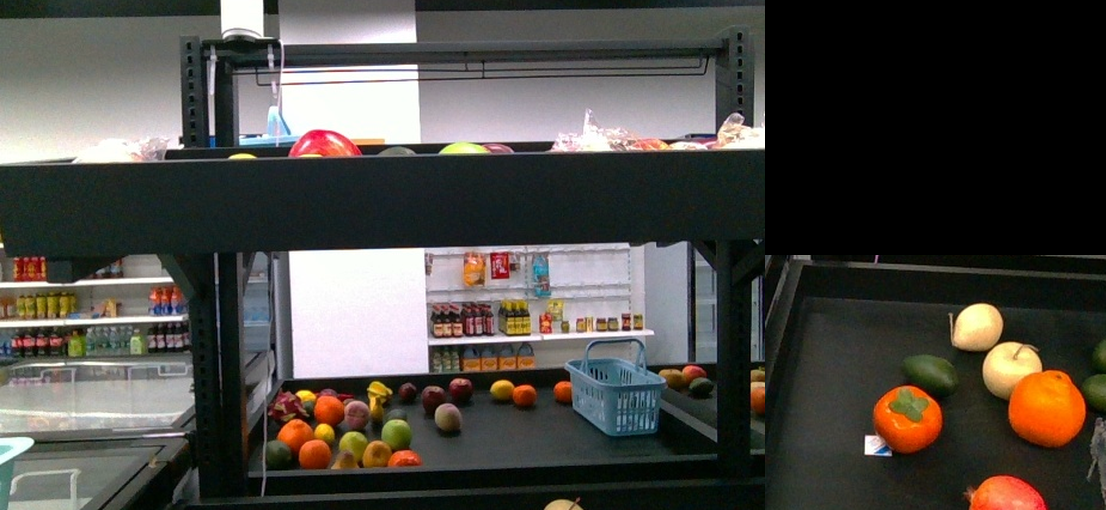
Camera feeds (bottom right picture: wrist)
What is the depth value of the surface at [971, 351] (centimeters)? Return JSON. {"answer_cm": 88.2}
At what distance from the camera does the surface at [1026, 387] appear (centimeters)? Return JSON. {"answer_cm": 70.7}
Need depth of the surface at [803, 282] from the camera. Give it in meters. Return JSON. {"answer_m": 0.936}
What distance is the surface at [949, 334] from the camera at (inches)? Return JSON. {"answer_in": 36.1}
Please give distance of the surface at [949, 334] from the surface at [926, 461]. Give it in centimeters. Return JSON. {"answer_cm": 30.7}
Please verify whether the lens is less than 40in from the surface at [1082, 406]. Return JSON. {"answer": true}
